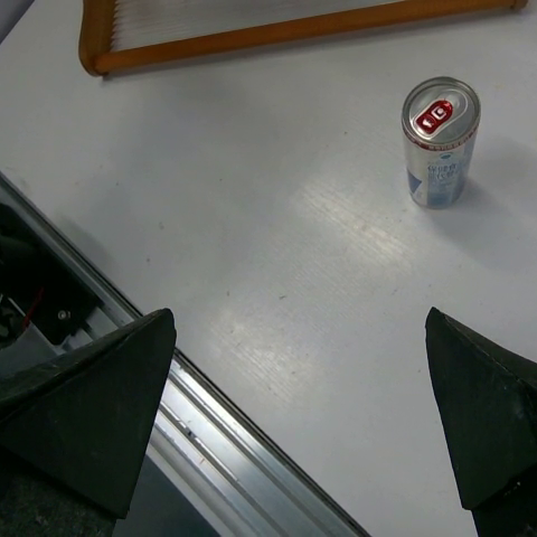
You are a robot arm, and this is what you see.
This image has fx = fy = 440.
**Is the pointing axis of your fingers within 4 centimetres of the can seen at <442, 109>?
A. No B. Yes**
A

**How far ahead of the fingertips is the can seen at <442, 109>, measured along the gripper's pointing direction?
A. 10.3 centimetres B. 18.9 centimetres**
B

